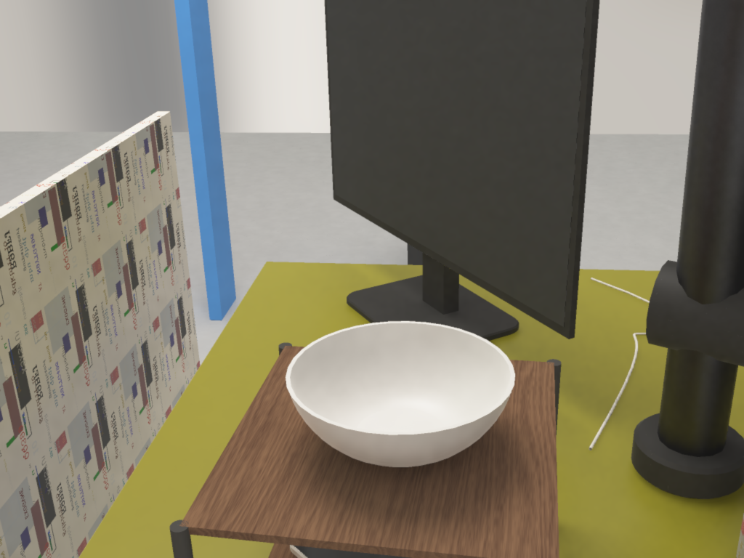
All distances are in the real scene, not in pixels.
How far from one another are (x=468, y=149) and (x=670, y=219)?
285.3 cm

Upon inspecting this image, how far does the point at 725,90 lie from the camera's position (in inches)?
26.43

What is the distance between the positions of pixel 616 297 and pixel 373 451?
0.779m

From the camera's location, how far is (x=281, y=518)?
549 mm

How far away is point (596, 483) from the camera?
0.841 m

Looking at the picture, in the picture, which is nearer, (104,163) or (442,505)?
(442,505)

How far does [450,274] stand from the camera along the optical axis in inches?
45.68

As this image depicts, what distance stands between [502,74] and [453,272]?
12.39 inches

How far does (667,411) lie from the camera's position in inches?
32.49

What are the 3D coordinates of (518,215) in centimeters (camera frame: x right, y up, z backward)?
(16.4, 7.1, -96.1)

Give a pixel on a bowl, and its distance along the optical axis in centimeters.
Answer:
(400, 390), 67.2 centimeters

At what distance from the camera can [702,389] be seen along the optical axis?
2.593 feet

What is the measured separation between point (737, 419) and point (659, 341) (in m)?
0.217

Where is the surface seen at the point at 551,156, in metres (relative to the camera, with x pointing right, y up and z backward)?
(0.186, 0.127, -0.889)

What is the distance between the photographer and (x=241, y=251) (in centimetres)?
341.4

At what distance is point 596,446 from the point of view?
89.9cm

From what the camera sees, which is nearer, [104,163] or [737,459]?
[737,459]

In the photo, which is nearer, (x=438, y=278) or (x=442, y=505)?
(x=442, y=505)
